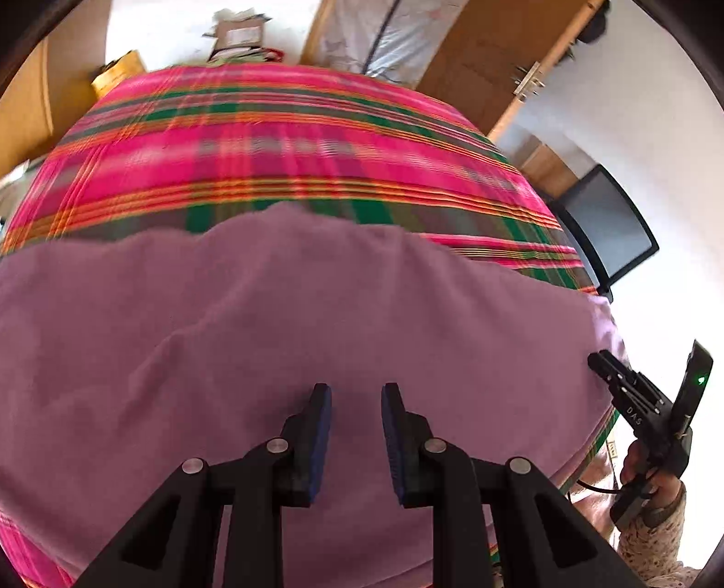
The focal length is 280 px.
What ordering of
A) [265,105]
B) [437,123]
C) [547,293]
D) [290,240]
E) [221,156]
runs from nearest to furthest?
[290,240] → [221,156] → [547,293] → [265,105] → [437,123]

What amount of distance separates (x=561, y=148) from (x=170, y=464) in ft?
5.080

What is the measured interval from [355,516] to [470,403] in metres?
0.093

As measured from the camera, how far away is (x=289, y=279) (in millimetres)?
135

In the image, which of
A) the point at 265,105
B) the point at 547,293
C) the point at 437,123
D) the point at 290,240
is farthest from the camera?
the point at 437,123

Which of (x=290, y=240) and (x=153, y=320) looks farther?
(x=290, y=240)

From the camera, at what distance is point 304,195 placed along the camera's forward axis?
0.205 metres

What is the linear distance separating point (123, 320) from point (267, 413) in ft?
0.279

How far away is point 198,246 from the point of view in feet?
0.417

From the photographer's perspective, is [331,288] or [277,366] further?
[331,288]

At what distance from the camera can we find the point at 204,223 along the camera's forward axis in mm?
163

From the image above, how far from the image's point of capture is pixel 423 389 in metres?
0.143

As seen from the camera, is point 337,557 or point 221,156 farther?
point 221,156

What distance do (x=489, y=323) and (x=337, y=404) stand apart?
4.86 inches

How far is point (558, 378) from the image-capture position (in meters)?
0.194

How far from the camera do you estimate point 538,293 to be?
232 mm

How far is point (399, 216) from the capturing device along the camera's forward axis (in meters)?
0.230

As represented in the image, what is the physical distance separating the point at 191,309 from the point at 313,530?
4.54 inches

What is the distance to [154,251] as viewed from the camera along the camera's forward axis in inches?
4.67

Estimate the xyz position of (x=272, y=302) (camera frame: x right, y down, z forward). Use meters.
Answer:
(-0.042, 0.004, 0.127)

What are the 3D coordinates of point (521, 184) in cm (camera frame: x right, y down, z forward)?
(28.4, -20.2, 41.9)

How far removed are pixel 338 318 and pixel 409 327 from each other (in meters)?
0.042

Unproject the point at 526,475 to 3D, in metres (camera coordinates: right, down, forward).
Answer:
(0.046, 0.048, 0.055)
